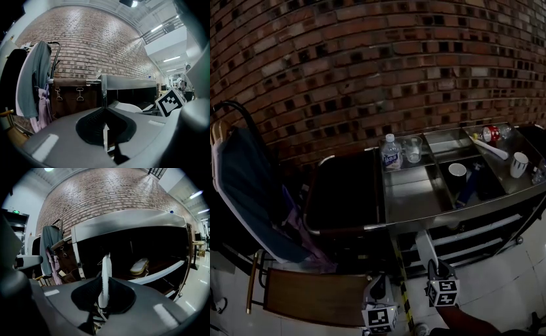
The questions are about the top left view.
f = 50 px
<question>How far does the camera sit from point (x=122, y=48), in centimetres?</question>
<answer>99.6</answer>
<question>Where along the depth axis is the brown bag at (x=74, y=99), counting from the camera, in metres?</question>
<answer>0.204</answer>
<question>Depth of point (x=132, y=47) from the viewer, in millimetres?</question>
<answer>1226</answer>
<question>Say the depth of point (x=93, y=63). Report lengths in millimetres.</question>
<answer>693</answer>
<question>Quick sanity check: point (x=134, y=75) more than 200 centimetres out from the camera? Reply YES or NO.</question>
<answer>NO</answer>
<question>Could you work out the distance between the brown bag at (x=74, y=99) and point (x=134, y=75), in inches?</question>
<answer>49.1</answer>
